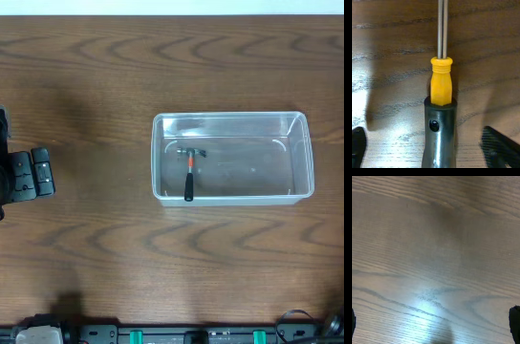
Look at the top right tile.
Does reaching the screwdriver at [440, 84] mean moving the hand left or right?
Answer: It's right for the screwdriver at [440, 84].
